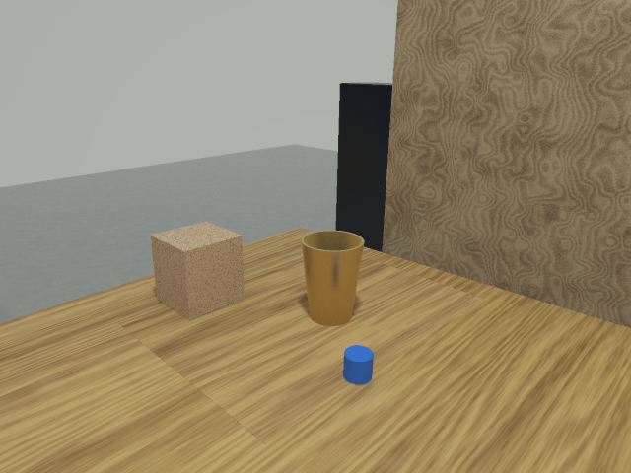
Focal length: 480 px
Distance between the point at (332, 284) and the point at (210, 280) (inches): 5.8
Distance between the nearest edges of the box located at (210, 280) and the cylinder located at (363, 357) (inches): 7.5
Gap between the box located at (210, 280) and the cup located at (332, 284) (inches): 3.1
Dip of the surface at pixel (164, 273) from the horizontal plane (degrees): 90
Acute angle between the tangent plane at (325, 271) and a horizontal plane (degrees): 83
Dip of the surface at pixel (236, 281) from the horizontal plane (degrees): 90
